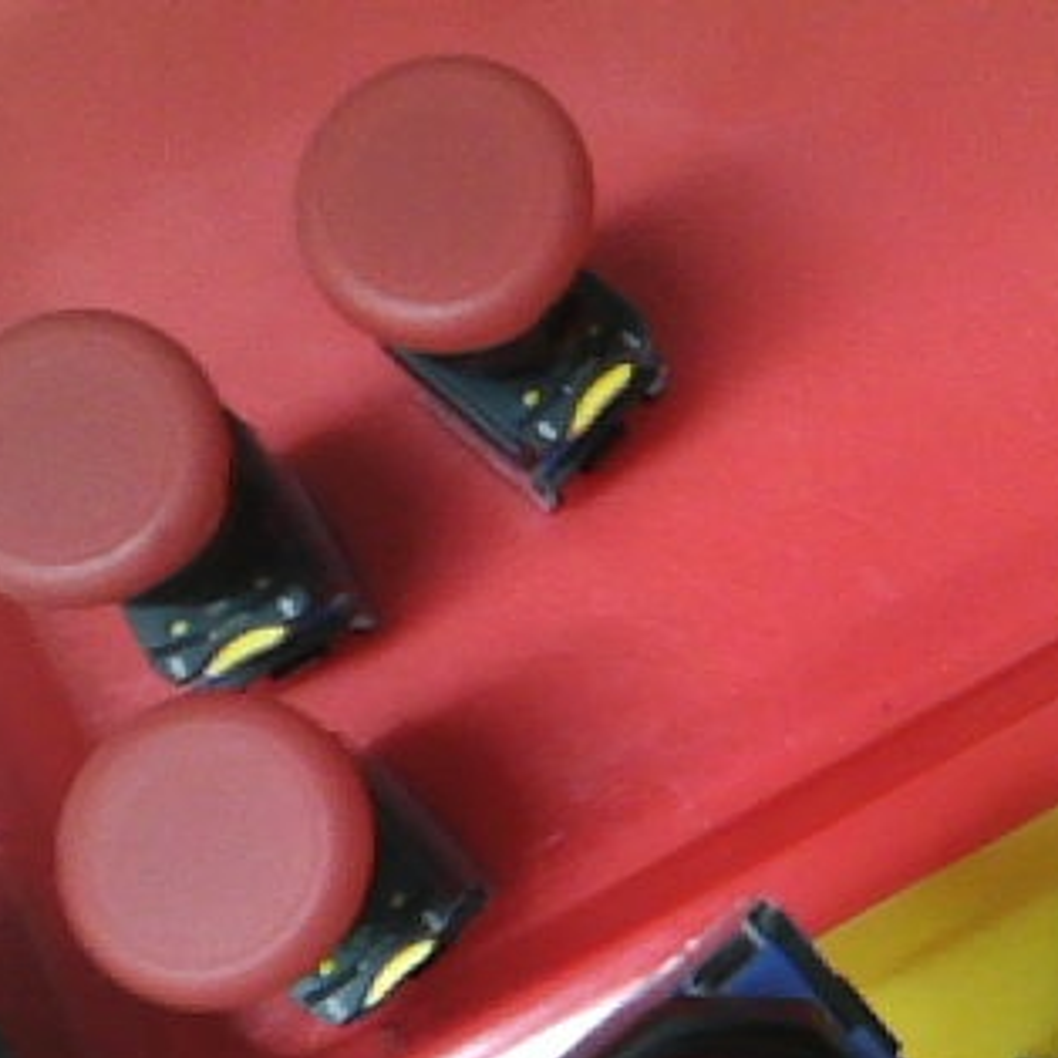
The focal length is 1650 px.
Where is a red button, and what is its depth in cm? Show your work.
Pixel: (449, 183)
Edges: (298, 205), (591, 205)
Size in the image = 591 - 298 = 293 px
Actual size ~ 3.8 cm
Depth = focal length * actual size / size in the image = 1650 * 3.8 / 293 = 21.4 cm
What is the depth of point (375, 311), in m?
0.213
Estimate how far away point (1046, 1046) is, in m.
0.264
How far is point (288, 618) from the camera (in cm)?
24.4
